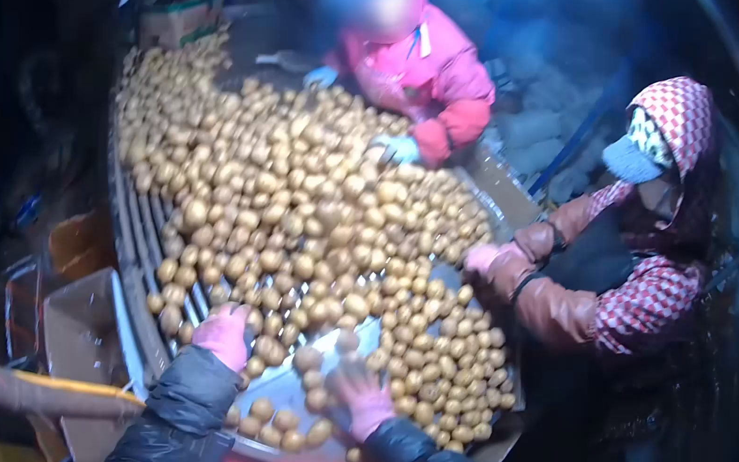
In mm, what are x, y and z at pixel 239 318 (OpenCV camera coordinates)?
(-189, 128, 377)

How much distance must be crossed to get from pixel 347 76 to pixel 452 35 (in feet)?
1.320

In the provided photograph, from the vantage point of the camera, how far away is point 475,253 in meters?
0.705

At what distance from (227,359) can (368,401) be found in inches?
10.22

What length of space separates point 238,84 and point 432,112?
0.729 m

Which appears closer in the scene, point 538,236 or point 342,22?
point 538,236

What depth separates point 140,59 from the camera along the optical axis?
86.0cm

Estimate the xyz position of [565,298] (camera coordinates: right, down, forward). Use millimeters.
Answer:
(366, 118, 432)

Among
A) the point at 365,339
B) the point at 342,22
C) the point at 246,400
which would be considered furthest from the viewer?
the point at 342,22

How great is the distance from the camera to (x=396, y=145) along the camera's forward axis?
751mm

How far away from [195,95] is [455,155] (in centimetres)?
99.3

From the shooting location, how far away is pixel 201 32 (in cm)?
95.4

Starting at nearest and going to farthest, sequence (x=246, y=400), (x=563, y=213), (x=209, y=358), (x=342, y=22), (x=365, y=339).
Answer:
1. (x=209, y=358)
2. (x=246, y=400)
3. (x=365, y=339)
4. (x=563, y=213)
5. (x=342, y=22)

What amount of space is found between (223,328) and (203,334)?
3.4 centimetres

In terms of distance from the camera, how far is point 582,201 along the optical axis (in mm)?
639

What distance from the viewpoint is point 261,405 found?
41.7 cm

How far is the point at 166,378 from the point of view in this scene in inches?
10.30

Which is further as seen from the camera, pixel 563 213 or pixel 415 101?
pixel 415 101

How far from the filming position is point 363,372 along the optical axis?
0.484m

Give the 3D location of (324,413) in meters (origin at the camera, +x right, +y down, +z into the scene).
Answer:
(-0.076, 0.340, 0.457)

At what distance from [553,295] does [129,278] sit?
82.3cm

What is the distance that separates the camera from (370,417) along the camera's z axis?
429mm
